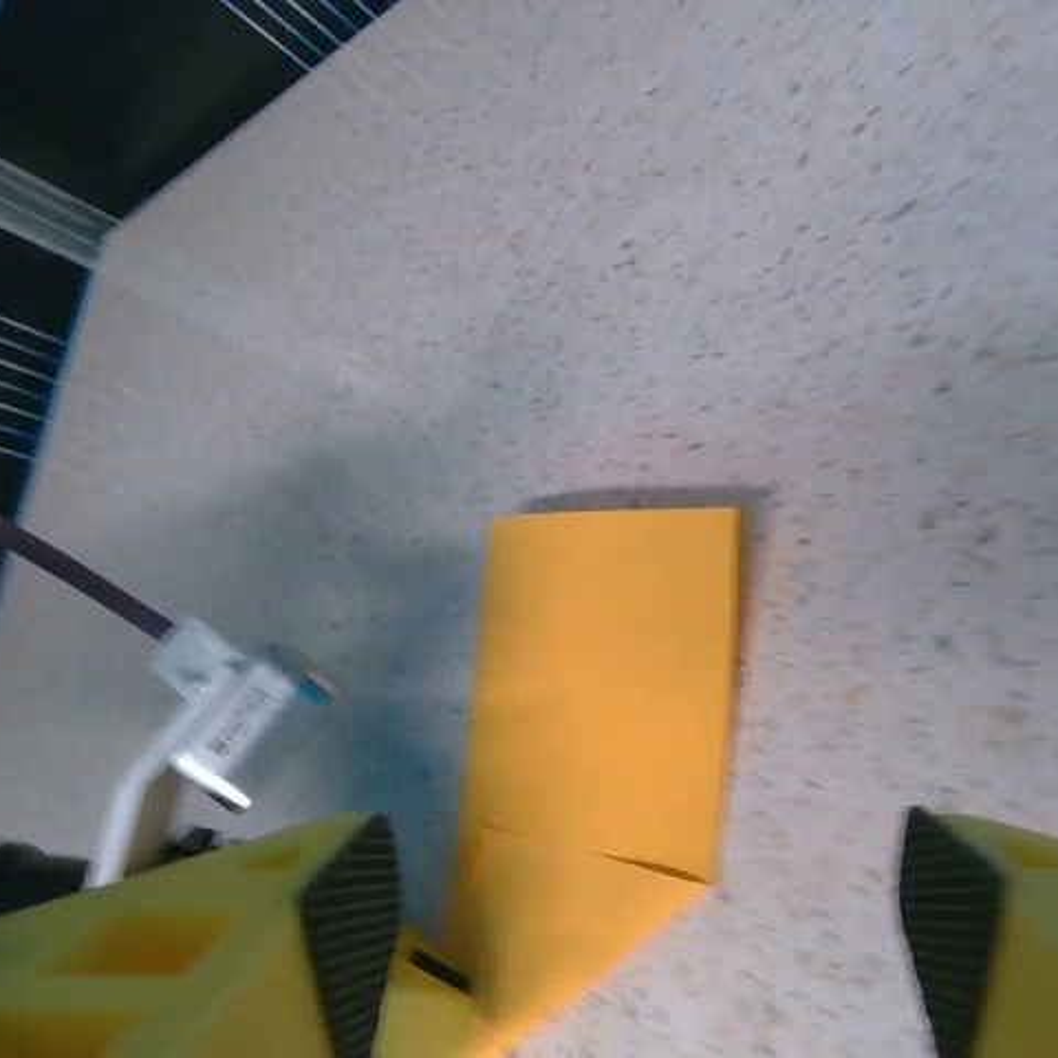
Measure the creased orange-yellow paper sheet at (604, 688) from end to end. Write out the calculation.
Physical size ≈ 14.4 cm
Opposite edges: (571, 999), (623, 512)
Size in the image = sqrt((623 - 571)^2 + (999 - 512)^2) = 490 px
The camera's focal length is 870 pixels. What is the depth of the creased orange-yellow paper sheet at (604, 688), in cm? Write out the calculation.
Distance from the camera = focal length * physical size / size in the image = 870 * 14.4 / 490 = 25.6 cm
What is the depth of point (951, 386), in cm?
22.8
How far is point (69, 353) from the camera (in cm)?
72.3
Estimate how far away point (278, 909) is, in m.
0.068
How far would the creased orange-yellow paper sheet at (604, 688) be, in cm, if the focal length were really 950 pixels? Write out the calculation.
Distance from the camera = focal length * physical size / size in the image = 950 * 14.4 / 490 = 27.9 cm
